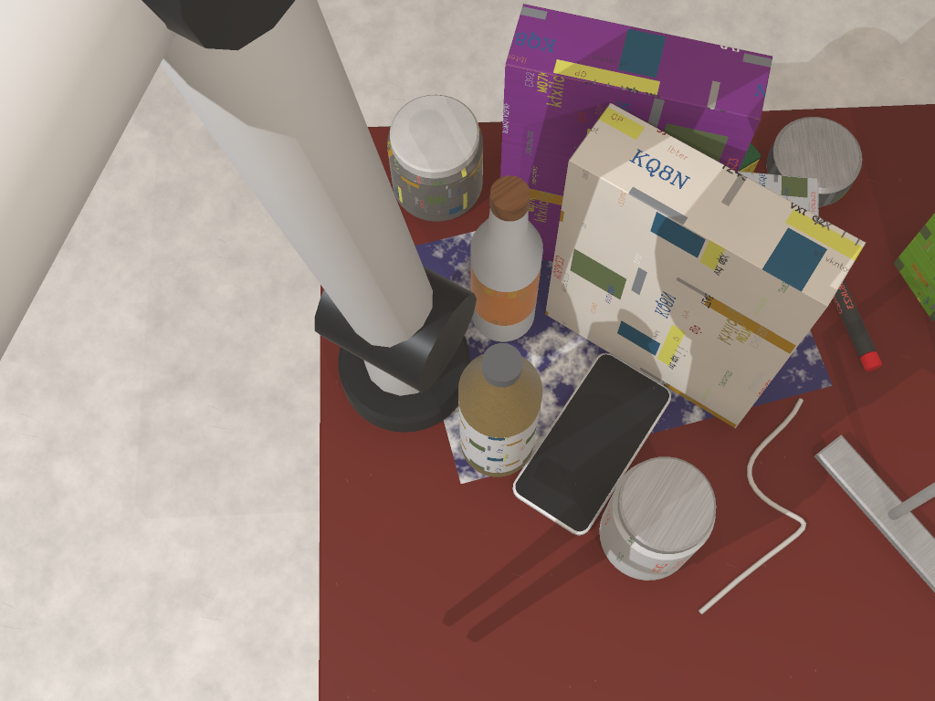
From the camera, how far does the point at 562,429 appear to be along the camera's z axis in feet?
3.29

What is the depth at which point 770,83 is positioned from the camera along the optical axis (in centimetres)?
202.0

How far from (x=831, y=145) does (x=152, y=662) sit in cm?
121.1

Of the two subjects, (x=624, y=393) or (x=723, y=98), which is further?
(x=624, y=393)

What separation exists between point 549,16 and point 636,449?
0.39 meters

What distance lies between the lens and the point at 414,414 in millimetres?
979

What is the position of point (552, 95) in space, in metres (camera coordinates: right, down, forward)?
(0.062, -0.186, 0.814)

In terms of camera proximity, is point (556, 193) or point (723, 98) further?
point (556, 193)

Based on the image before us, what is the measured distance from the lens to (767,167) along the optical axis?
1.10 metres

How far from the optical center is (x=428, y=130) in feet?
3.32

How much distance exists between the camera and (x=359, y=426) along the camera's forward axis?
1.01 metres

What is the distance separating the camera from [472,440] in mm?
915

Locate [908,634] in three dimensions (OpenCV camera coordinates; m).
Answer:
(0.374, 0.241, 0.944)

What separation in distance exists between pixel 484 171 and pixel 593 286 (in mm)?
228

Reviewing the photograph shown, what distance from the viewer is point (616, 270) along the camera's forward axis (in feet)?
2.90

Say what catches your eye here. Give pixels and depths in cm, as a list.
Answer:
- phone [592,444]: 99.7 cm
- jar [657,517]: 85.6 cm

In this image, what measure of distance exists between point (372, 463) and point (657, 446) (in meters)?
0.26

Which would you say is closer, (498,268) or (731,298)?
(731,298)
